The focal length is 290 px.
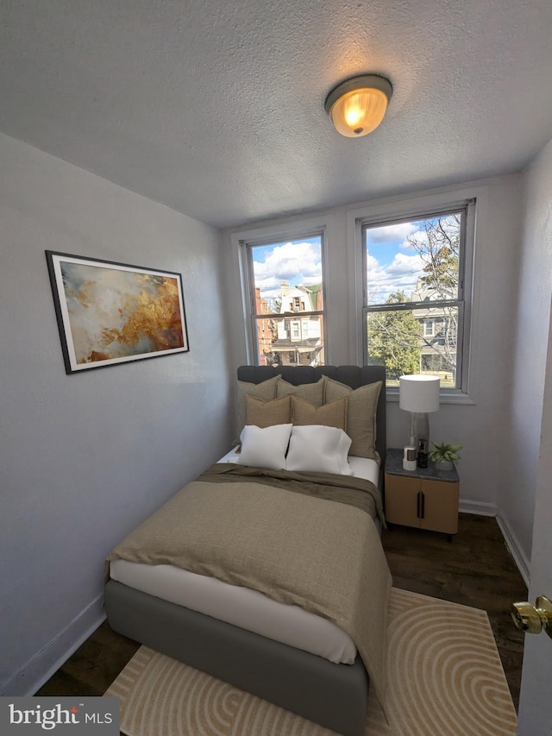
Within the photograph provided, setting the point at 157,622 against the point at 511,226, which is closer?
the point at 157,622

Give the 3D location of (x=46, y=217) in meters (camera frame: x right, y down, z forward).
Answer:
(-1.20, -0.78, 1.52)

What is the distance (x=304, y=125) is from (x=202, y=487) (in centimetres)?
215

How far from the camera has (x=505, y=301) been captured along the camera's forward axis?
7.15 ft

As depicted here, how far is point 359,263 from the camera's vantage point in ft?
8.50

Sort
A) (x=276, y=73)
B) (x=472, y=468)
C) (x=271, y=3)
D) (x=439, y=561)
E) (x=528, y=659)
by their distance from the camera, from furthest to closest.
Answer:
(x=472, y=468)
(x=439, y=561)
(x=276, y=73)
(x=271, y=3)
(x=528, y=659)

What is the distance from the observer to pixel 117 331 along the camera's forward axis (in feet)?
6.22

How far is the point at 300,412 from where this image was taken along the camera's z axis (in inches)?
93.5

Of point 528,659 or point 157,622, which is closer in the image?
point 528,659

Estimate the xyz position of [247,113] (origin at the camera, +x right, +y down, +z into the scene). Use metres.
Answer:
(-0.13, -1.16, 1.33)

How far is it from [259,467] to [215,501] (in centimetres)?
47

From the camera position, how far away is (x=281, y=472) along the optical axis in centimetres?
204

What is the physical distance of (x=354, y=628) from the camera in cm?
112

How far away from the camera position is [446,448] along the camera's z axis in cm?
227

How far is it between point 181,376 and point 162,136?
62.7 inches

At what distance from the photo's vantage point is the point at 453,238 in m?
2.36

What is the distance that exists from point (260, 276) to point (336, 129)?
1.71 metres

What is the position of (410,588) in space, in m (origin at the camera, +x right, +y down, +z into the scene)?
(0.83, 1.36, 1.80)

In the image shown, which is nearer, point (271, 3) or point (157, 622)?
point (271, 3)

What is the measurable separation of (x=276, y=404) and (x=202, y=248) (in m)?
1.59

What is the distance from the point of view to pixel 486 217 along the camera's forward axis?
2.15m

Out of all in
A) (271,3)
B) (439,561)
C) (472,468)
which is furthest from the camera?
(472,468)

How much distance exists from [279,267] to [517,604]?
2824 millimetres
